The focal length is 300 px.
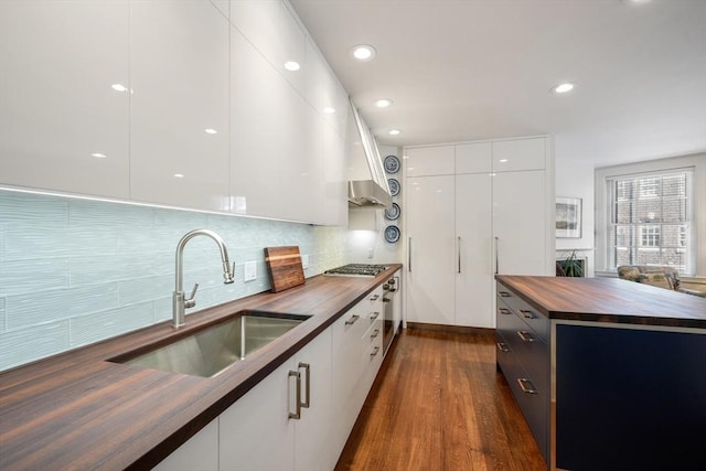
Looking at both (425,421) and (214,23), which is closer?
(214,23)

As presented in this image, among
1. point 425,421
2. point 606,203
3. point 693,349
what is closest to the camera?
point 693,349

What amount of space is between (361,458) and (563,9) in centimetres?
274

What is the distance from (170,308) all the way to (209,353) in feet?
0.79

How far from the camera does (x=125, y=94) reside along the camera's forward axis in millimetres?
746

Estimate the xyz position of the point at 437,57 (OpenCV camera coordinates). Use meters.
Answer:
(0.60, -1.26, 2.11)

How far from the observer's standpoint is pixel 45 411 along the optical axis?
59 centimetres

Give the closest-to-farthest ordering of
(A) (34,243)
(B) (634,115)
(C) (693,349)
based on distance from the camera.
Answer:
(A) (34,243), (C) (693,349), (B) (634,115)

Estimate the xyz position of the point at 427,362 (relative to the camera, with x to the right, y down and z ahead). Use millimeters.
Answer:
(742, 1265, 2969)

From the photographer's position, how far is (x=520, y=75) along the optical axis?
7.68 ft

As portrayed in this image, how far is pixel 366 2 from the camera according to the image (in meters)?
1.61

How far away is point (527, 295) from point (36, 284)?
2157mm

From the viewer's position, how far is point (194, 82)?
966 mm

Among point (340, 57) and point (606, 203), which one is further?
point (606, 203)

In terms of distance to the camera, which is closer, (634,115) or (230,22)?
(230,22)

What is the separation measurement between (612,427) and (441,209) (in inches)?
113

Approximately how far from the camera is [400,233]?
13.5 ft

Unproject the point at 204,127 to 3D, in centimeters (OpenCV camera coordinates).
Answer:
(-50, -37, 101)

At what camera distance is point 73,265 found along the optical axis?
88 centimetres

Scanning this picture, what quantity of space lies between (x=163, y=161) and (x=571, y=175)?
6.33 meters

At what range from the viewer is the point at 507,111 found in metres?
3.01

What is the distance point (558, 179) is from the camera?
5250 millimetres

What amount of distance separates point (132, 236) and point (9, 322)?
1.26ft
